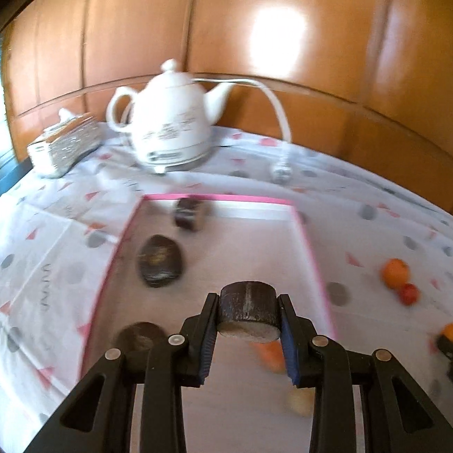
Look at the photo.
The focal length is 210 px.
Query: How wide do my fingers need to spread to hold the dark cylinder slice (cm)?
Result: 3.0
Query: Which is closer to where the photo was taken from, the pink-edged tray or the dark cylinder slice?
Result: dark cylinder slice
